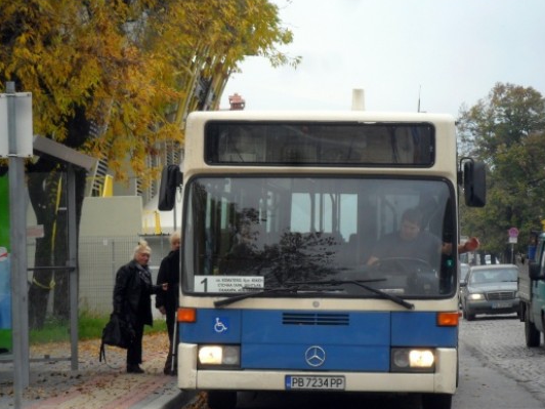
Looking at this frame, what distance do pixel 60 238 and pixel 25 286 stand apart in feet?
9.26

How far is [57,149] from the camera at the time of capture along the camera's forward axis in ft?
49.1

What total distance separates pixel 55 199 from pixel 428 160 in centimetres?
649

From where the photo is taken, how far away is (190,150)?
11.5 m

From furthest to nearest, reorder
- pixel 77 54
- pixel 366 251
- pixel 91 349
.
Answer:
pixel 91 349, pixel 77 54, pixel 366 251

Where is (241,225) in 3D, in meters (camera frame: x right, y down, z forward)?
(-0.27, 0.17, 11.39)

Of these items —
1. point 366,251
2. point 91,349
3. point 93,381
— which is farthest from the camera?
point 91,349

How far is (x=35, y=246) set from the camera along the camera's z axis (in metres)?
16.4

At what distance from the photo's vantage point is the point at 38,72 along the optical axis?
18.7m

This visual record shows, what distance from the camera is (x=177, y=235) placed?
15.7 metres

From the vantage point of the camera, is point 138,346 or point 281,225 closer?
point 281,225

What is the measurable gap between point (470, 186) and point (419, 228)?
61 centimetres

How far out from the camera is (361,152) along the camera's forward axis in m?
11.5

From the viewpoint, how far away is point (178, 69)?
92.9 ft

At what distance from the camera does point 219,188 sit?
37.8ft

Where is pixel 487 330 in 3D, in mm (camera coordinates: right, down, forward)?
(5341, 3136, 33102)

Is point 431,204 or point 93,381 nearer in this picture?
point 431,204

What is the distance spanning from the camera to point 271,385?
11.2 m

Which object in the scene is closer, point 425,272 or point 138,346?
point 425,272

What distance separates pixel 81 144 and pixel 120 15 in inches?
126

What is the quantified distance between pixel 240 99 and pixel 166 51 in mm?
29527

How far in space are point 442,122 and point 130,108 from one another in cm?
928

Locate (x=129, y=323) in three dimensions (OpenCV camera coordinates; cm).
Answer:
(-173, 144, 1620)
